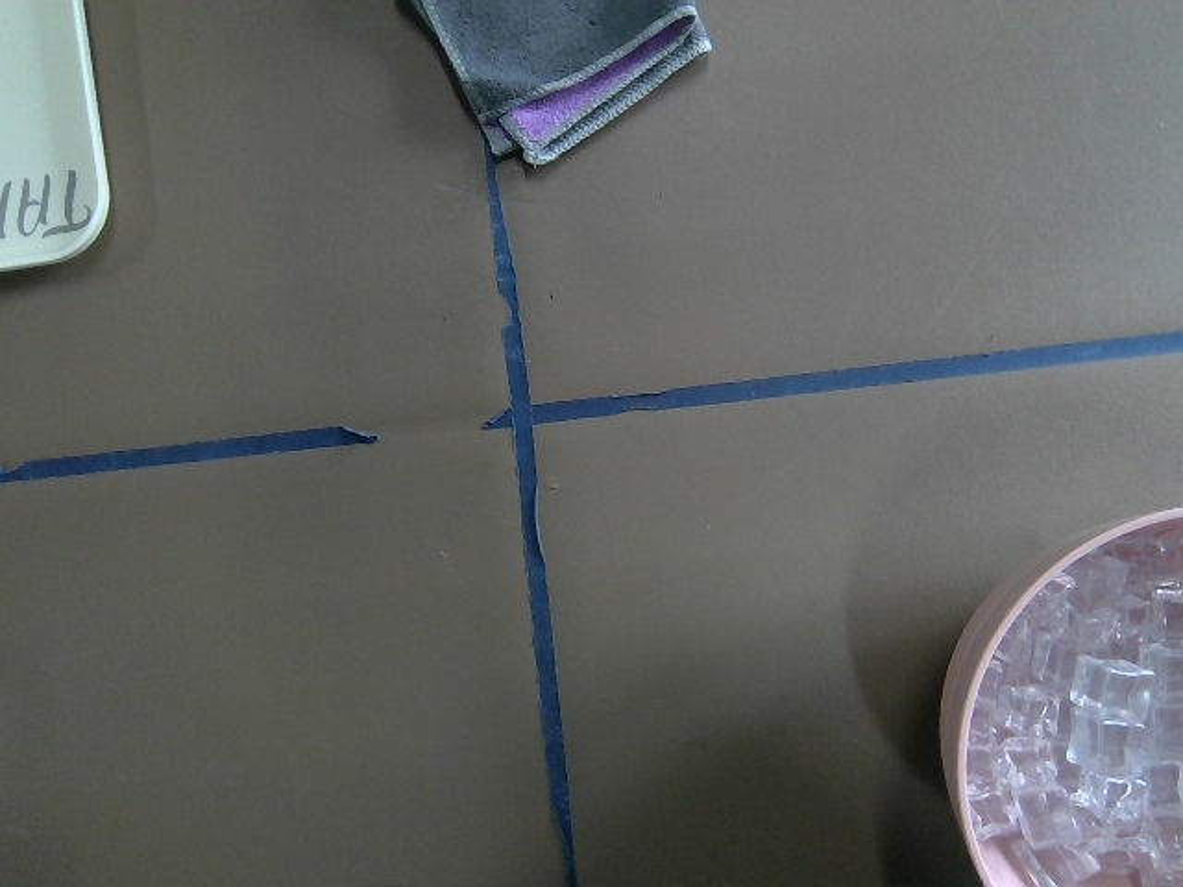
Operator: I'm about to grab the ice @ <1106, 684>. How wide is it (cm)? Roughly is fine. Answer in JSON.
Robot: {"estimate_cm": 3}
